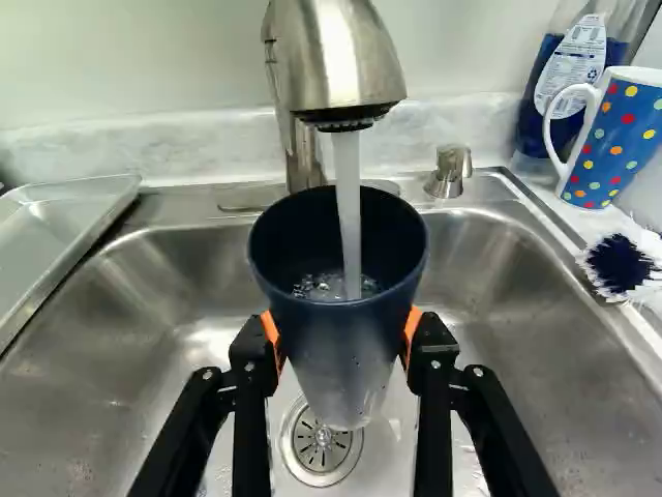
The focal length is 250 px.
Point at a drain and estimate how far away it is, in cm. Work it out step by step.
Location: (339, 471)
Opposite edges: (282, 429), (354, 467)
Size in the image = sqrt((354 - 282)^2 + (467 - 429)^2) = 81 px
Physical size: about 10.9 cm
Depth = focal length * physical size / size in the image = 250 * 10.9 / 81 = 33.6 cm
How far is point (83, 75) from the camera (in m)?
0.324
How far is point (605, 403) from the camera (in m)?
0.198
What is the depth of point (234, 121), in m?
0.361
